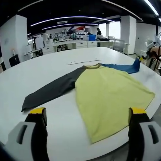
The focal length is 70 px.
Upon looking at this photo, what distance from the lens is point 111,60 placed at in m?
0.58

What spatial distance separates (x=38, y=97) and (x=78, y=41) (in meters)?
2.55

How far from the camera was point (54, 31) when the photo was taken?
17.581ft

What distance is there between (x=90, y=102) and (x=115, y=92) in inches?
4.67

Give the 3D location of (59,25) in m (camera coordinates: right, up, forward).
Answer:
(-2.074, 5.076, 4.957)

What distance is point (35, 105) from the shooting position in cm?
24.1

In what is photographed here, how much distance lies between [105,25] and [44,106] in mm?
7361

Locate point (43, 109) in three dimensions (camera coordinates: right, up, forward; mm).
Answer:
(-57, -44, 90)

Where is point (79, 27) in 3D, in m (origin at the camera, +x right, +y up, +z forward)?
(-0.172, 5.178, 5.508)

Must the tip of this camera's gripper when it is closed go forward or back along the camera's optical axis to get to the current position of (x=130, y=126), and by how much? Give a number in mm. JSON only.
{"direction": "back", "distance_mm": 67}

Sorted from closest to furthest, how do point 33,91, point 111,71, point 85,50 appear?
point 33,91 → point 111,71 → point 85,50

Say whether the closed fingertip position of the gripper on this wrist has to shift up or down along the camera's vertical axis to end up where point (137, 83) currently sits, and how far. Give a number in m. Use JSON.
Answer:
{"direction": "up", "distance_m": 0.026}

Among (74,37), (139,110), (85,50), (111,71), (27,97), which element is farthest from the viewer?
(74,37)

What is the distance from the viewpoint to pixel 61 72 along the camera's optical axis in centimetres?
45.5

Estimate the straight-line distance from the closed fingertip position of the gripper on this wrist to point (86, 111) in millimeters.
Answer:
113

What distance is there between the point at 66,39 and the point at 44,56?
16.957ft

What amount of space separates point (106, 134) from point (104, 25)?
7.48 m

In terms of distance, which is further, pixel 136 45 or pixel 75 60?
pixel 136 45

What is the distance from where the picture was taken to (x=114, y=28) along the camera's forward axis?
14.012ft

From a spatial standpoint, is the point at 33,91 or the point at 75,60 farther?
the point at 75,60

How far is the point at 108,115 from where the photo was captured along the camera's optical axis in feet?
0.65

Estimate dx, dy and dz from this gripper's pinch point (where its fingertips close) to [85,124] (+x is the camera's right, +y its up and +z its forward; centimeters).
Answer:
(0.4, -8.5, 5.9)

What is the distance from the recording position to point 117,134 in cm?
13.9

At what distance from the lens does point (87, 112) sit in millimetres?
218

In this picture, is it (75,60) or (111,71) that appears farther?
(75,60)

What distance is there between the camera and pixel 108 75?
1.238 feet

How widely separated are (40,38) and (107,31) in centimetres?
587.1
